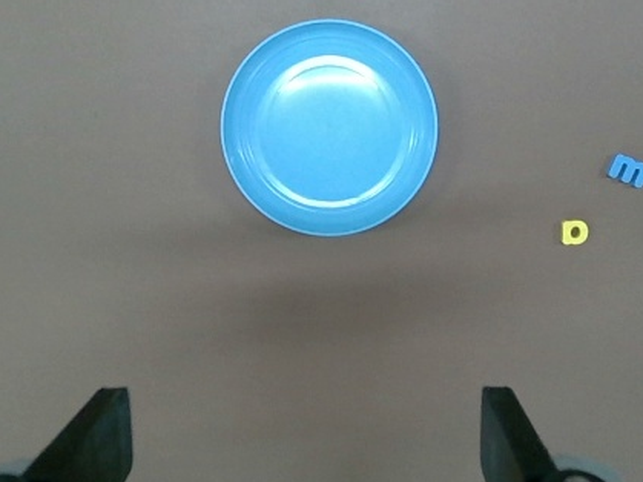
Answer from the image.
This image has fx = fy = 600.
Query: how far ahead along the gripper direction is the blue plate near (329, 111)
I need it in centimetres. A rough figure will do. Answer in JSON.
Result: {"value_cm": 40}
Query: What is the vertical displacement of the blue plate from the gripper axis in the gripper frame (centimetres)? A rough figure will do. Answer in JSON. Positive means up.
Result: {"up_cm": 9}
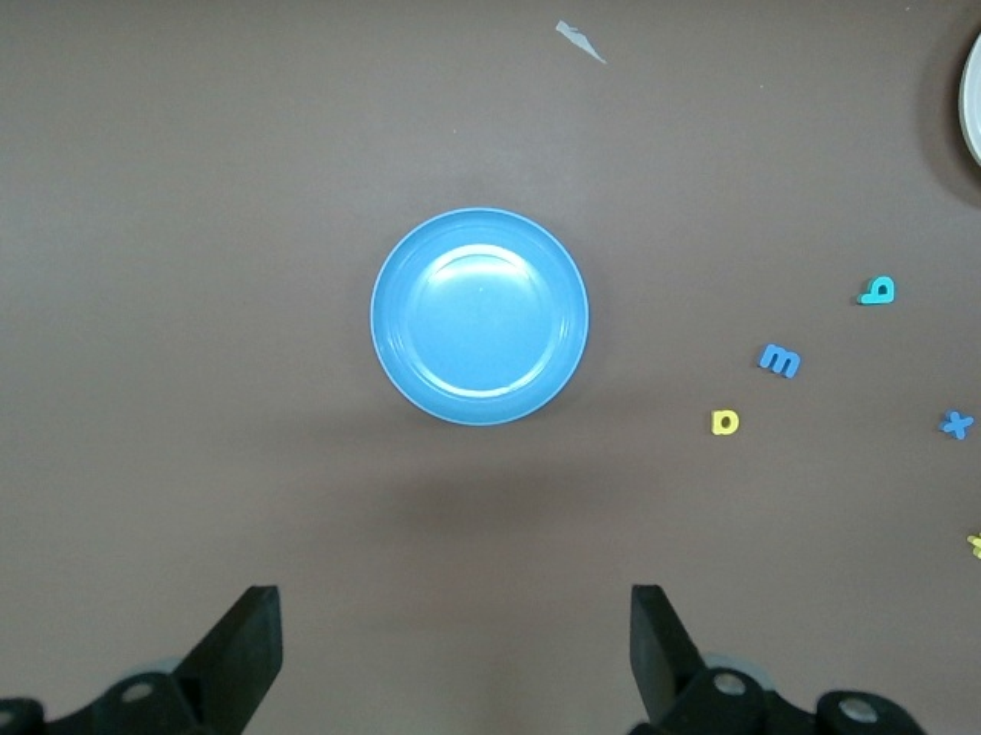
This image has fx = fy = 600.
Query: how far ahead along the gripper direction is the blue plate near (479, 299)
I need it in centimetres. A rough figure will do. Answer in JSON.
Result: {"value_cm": 40}
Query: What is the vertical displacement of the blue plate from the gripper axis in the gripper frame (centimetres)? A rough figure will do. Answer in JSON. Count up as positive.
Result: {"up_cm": 10}
